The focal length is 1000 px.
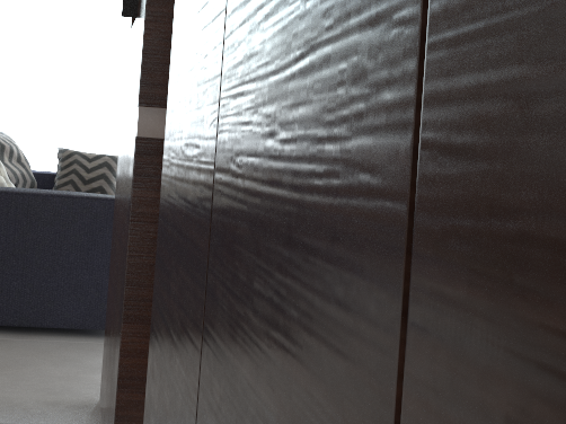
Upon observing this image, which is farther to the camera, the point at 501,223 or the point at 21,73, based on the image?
the point at 21,73

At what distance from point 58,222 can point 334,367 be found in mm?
3173

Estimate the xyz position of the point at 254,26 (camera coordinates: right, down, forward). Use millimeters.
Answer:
(-20, -130, 691)

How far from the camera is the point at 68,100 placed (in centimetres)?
677

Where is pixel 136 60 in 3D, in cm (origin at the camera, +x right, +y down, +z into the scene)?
(-31, -32, 211)

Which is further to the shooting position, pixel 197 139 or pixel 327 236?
pixel 197 139

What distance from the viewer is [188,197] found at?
1007 millimetres

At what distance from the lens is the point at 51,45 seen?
6.66 m

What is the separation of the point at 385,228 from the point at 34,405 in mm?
2369

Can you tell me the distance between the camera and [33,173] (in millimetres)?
6096

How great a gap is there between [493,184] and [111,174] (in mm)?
5898

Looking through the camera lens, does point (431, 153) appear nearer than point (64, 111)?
Yes

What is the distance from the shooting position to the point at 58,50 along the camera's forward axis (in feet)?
22.1

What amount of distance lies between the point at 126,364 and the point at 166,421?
3.08 feet

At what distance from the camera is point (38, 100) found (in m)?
6.66

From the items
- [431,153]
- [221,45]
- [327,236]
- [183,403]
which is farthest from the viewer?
[183,403]

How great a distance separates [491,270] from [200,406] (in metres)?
0.58

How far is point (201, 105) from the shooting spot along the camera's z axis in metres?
0.96

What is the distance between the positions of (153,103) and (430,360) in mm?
1688

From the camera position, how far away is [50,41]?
6.64 m

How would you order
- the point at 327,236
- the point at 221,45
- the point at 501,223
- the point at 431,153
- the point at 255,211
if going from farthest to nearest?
1. the point at 221,45
2. the point at 255,211
3. the point at 327,236
4. the point at 431,153
5. the point at 501,223

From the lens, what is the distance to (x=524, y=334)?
26 centimetres

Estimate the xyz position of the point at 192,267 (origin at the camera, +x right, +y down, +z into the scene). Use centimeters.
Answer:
(-9, 5, 94)
